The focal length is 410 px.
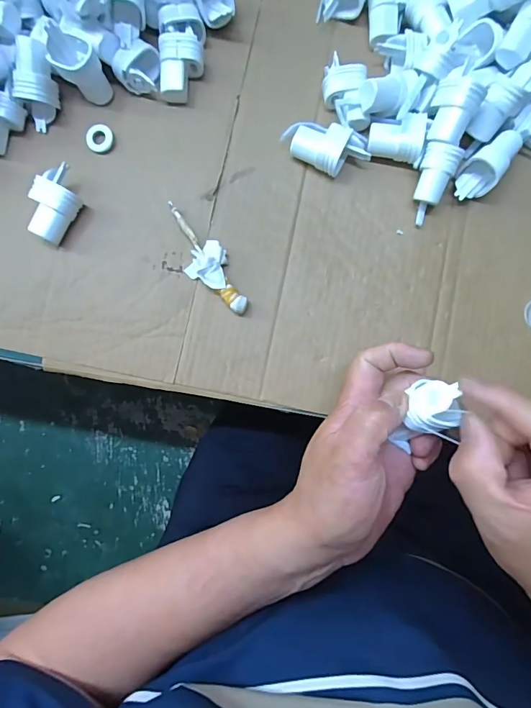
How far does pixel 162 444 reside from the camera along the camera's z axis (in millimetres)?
1054

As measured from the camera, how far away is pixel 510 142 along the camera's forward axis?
0.331m

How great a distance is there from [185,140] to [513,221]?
291 millimetres

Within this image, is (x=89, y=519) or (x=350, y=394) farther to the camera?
(x=89, y=519)

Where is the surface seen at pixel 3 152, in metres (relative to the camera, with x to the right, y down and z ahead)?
(-0.225, -0.172, 0.355)

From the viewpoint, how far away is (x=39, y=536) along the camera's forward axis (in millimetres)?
1016

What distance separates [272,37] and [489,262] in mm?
273

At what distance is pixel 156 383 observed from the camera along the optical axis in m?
0.338

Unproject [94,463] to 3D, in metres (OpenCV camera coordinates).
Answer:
(-0.431, 0.277, 1.046)

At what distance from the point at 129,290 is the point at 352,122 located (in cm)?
23.1

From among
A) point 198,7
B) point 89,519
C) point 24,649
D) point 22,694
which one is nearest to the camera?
point 22,694

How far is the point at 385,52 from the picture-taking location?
349 millimetres

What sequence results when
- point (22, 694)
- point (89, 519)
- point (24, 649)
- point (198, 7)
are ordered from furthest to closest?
point (89, 519) → point (198, 7) → point (24, 649) → point (22, 694)

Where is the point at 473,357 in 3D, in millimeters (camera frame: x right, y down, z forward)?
(173, 3, 345)

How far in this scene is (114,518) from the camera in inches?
40.62

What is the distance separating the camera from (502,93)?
32.0cm

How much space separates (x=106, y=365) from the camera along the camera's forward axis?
0.343m

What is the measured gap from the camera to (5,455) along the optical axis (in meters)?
1.044

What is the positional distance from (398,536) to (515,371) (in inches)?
6.83

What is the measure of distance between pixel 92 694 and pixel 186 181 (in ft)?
1.248

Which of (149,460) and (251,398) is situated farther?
(149,460)

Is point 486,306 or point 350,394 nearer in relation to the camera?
point 350,394

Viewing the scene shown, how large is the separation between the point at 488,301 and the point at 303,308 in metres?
0.156
